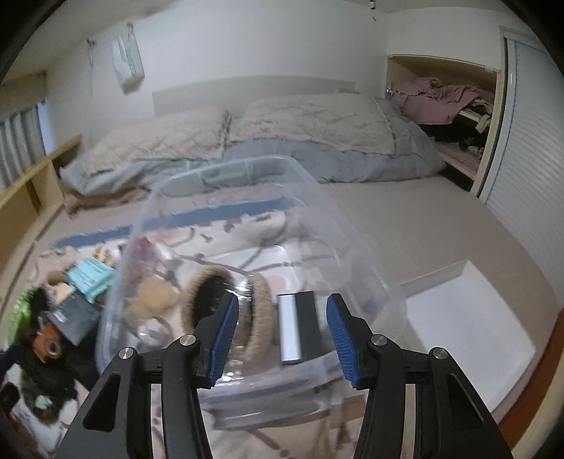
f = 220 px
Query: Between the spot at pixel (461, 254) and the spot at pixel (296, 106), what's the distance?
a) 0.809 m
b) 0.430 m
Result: a
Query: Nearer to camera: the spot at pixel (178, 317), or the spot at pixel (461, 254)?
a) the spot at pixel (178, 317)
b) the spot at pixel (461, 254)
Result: a
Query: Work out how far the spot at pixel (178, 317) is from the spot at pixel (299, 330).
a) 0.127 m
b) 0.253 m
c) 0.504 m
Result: b
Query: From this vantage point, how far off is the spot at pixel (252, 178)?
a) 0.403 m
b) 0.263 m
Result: a
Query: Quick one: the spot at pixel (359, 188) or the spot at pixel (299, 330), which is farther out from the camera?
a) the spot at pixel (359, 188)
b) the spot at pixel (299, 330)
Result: a
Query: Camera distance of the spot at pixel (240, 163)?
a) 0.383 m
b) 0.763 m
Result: a
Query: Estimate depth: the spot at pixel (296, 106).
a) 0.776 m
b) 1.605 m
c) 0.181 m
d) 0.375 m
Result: a
